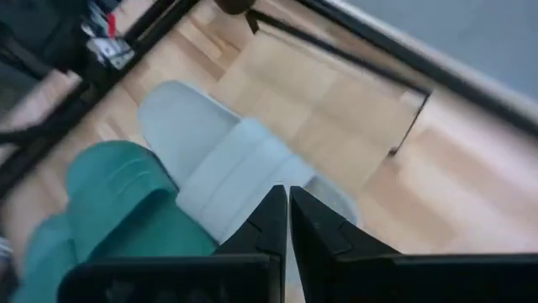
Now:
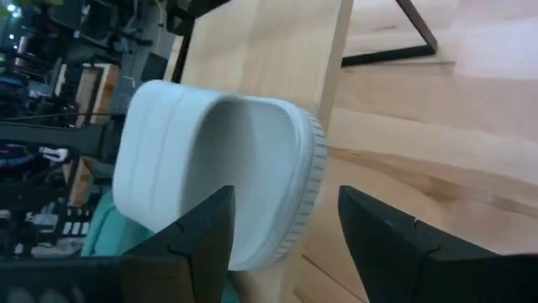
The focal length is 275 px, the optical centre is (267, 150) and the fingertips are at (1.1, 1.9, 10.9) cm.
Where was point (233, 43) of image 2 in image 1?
[296, 96]
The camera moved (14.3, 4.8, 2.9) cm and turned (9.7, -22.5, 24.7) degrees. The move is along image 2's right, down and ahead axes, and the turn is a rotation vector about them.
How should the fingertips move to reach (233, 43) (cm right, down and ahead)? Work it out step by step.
Match in image 1: (296, 96)
Lens distortion: small
Without the rotation = (296, 96) rotated by (-9.7, 22.5, -24.7) degrees = (392, 107)
Shift in x = 392 − 233 = 159 px
Pixels from centre = 392 − 267 = 125 px
Depth = (focal length × move right − pixels from centre × move ahead) / shift = (275 × 14.3 − 125 × 2.9) / 159 = (3932.5 − 362.5) / 159 = 3570 / 159 = 22.5 cm
Right of the camera = (x − centre x) × depth / focal length = (233 − 267) × 22.5 / 275 = -2.8 cm
Down from the camera = (y − centre y) × depth / focal length = (43 − 150) × 22.5 / 275 = -8.8 cm
From the fingertips = (right, down, depth) − fingertips = (-2.8, -8.8, 22.5) − (1.1, 1.9, 10.9) = (-3.9, -10.7, 11.6) cm
Is that point where the fingertips would close? no
